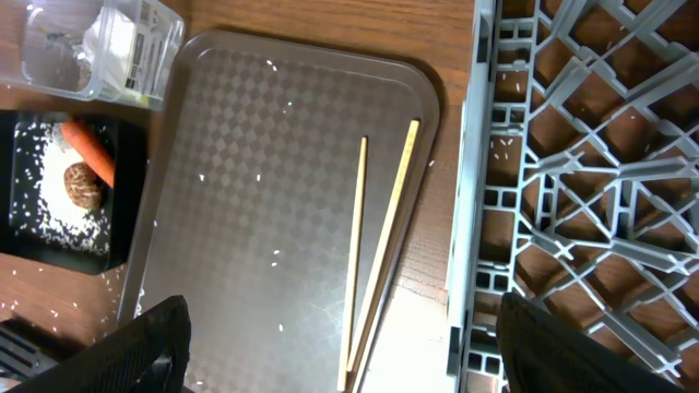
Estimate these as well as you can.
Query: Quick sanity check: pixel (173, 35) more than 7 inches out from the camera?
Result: Yes
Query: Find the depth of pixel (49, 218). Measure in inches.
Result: 19.0 inches
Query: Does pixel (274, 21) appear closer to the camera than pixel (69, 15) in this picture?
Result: Yes
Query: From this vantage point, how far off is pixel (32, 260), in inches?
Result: 18.9 inches
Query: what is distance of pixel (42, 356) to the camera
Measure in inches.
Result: 17.9 inches
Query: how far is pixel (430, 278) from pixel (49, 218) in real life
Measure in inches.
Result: 20.2 inches
